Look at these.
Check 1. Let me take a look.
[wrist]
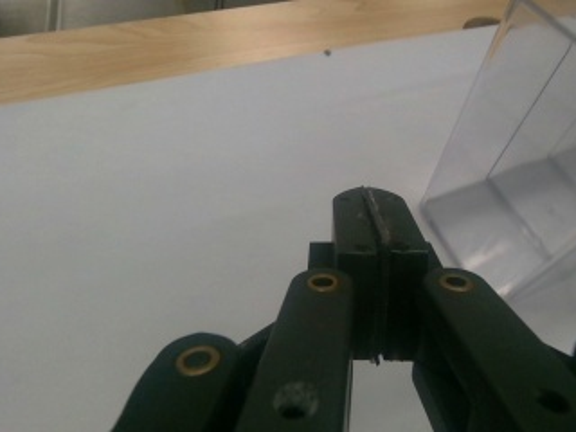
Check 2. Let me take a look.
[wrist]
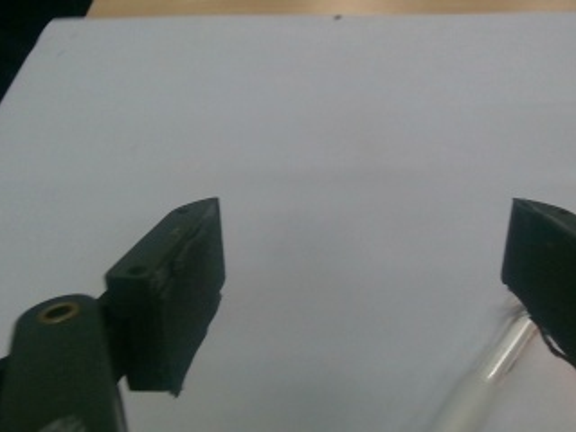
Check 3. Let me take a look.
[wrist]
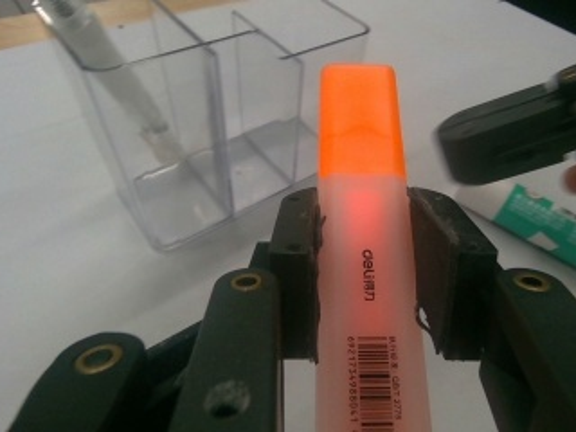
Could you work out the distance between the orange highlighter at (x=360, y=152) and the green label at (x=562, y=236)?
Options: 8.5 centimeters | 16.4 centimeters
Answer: 16.4 centimeters
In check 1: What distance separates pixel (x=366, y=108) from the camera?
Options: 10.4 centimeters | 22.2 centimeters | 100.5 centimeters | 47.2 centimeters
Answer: 22.2 centimeters
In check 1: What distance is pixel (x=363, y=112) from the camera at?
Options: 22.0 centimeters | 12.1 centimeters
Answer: 22.0 centimeters
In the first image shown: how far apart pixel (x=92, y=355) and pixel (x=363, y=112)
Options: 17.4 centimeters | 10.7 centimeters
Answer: 17.4 centimeters
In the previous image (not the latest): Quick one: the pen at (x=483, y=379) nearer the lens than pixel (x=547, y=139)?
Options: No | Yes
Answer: Yes
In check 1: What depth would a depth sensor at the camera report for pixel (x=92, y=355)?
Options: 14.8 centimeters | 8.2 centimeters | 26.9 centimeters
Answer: 14.8 centimeters
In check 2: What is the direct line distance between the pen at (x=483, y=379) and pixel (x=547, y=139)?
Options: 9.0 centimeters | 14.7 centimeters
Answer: 14.7 centimeters
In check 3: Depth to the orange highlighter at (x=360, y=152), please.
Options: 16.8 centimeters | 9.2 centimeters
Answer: 9.2 centimeters
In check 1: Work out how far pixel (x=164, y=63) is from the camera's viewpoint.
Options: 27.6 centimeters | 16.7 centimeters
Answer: 27.6 centimeters
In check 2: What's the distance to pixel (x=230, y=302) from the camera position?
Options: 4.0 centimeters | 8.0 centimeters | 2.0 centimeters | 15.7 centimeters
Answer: 15.7 centimeters
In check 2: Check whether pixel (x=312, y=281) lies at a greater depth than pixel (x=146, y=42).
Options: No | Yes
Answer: No
